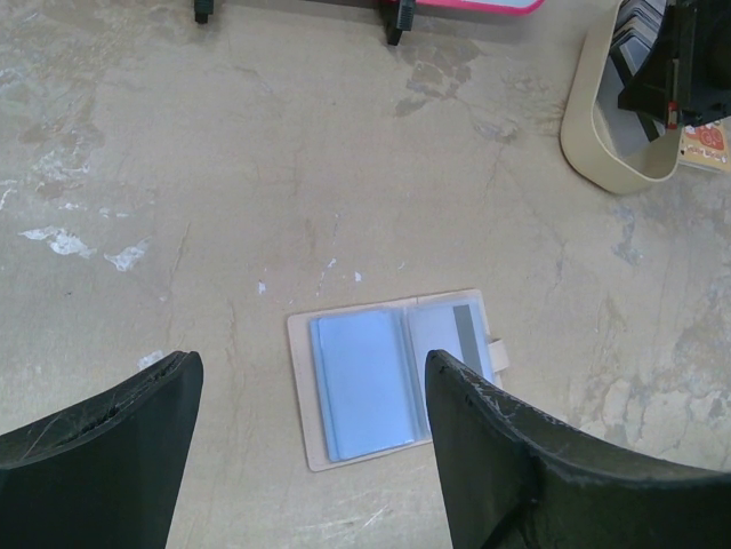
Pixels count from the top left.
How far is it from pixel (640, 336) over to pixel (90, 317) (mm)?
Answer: 444 millimetres
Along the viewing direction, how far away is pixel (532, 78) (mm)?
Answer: 465 millimetres
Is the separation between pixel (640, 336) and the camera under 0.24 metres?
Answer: no
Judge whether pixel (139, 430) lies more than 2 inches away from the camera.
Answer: yes
